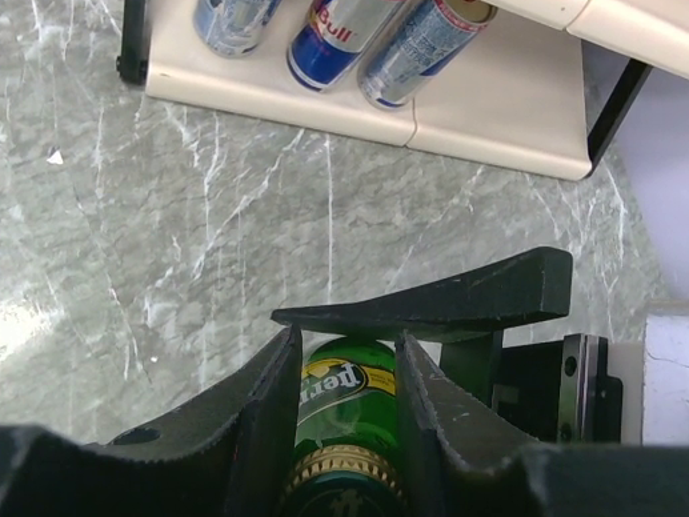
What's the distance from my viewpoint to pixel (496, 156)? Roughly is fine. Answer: Around 534 mm.
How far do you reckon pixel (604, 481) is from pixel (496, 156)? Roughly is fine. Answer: Around 535 mm.
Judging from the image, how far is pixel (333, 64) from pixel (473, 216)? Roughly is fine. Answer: Around 214 mm.
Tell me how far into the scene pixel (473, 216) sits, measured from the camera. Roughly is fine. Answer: Around 530 mm.
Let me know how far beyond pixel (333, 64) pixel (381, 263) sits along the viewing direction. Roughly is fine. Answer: Around 70 mm.
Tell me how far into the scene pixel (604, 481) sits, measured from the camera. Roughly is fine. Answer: Around 31 mm.
